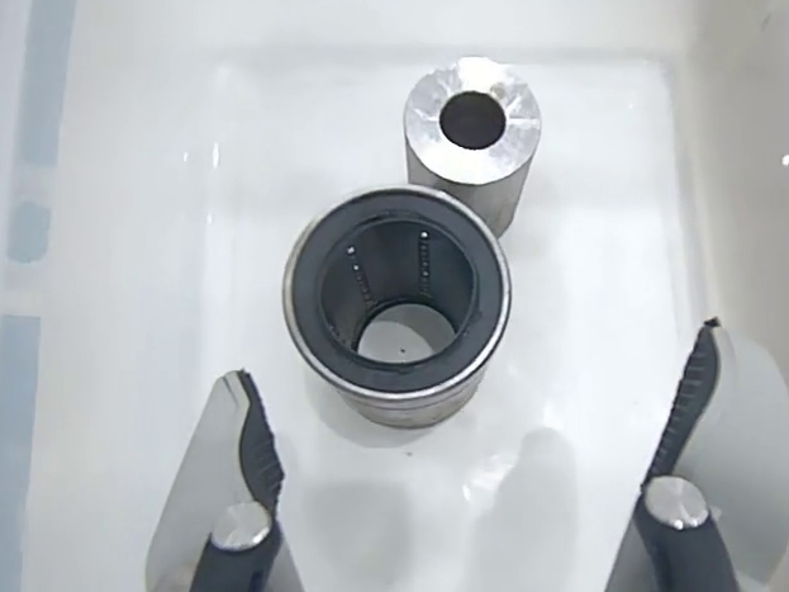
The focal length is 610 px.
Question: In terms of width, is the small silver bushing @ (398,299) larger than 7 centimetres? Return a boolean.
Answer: False

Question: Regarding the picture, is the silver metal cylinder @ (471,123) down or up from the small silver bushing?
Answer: Up.

